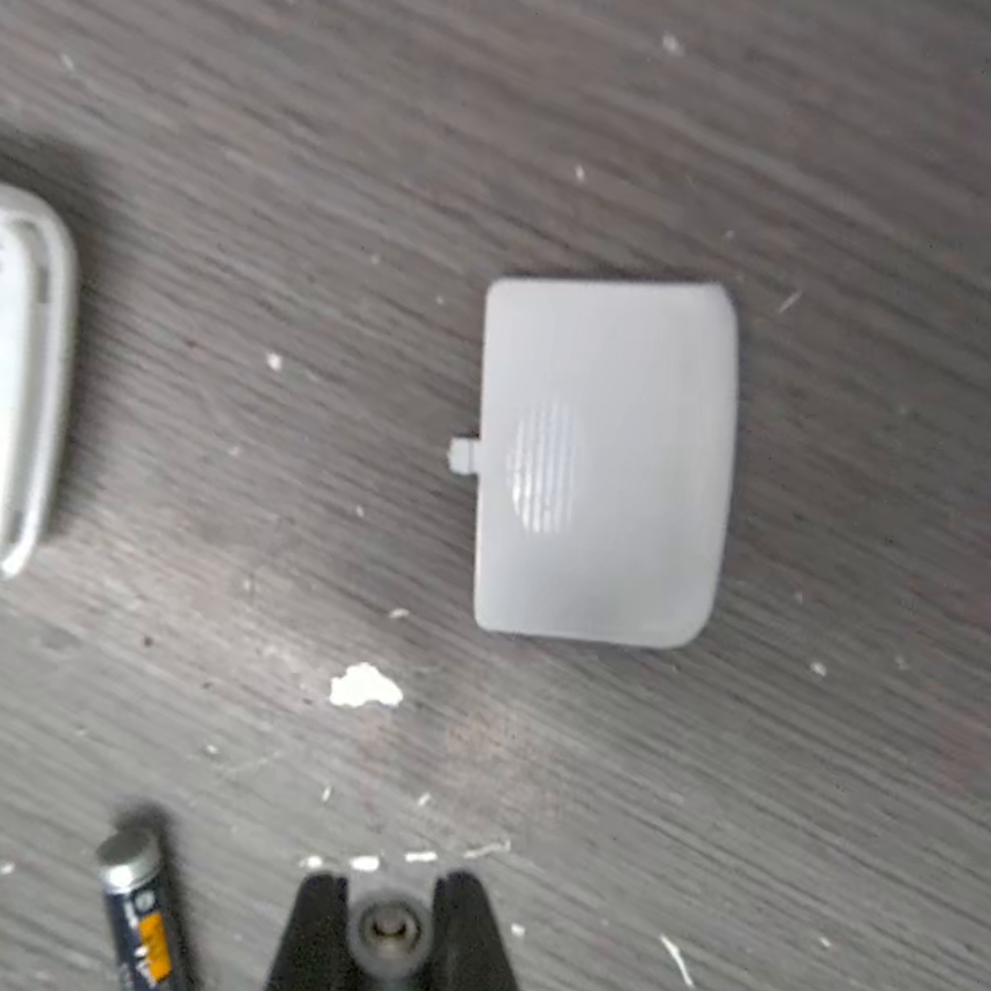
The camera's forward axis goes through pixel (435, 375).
Where is the batteries located with respect to the camera? Answer as x, y, z in centimetres, with axes x right, y up, z backward. (-3.8, -8.4, -14.4)
